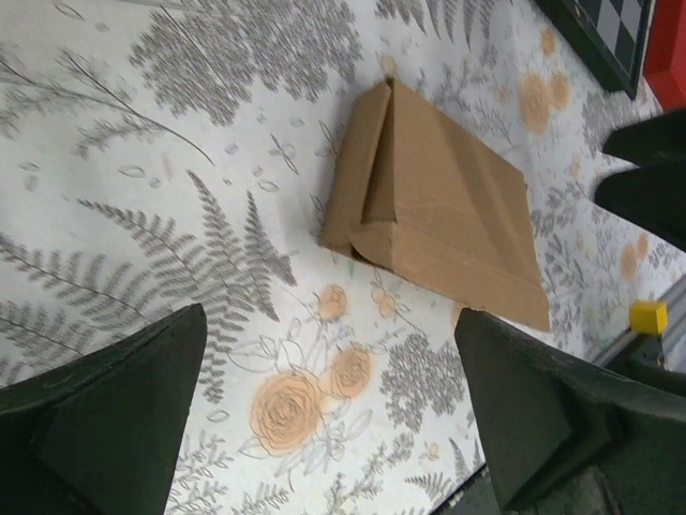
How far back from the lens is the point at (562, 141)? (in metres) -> around 0.381 metres
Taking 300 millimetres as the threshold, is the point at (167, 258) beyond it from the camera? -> no
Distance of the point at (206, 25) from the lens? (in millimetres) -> around 195 millimetres
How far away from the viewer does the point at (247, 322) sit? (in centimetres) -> around 20.9 centimetres
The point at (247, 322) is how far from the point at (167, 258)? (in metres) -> around 0.046 metres
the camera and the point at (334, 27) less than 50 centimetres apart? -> yes
